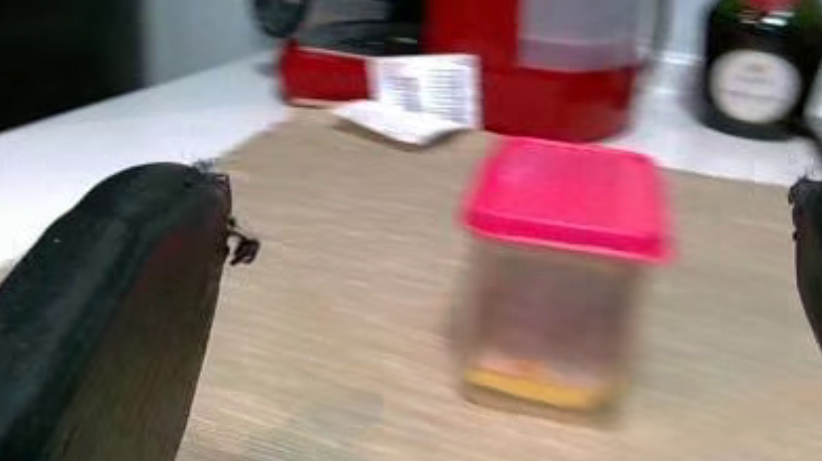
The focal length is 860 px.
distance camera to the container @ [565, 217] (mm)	253
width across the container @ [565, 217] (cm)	5
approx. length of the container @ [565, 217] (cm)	9
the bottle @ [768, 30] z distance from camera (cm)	62
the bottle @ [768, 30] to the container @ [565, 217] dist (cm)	43
